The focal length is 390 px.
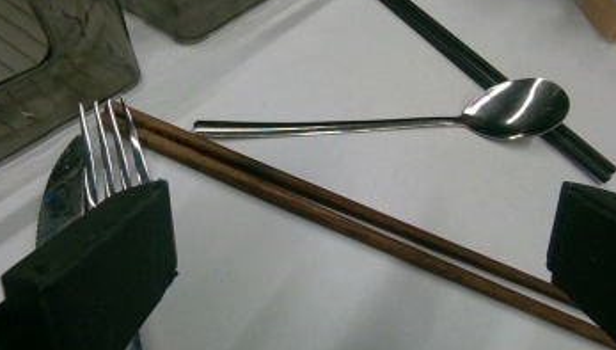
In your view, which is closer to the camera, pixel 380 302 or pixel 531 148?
pixel 380 302

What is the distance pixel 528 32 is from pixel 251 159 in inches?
8.55

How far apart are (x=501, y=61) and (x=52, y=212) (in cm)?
24.5

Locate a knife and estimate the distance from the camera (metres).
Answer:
(59, 192), 0.143 metres

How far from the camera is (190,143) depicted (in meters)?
0.172

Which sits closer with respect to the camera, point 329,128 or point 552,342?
point 552,342

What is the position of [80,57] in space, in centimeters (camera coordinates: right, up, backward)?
(-9.3, 4.8, -16.1)

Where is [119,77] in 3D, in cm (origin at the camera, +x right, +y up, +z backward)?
(-8.8, 4.6, -18.3)

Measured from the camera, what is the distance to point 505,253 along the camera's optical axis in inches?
6.08

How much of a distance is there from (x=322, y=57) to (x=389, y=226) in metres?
0.111

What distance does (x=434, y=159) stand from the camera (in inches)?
7.13

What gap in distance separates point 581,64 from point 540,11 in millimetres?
63

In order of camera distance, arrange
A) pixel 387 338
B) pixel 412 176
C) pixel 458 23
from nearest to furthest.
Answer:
pixel 387 338, pixel 412 176, pixel 458 23

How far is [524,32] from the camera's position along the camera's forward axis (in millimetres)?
256

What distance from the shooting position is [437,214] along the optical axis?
6.42 inches

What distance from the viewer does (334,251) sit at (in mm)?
149

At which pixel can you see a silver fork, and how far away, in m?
[119, 148], 0.166 m

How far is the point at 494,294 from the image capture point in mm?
142

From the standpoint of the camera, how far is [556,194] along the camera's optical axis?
0.175 meters
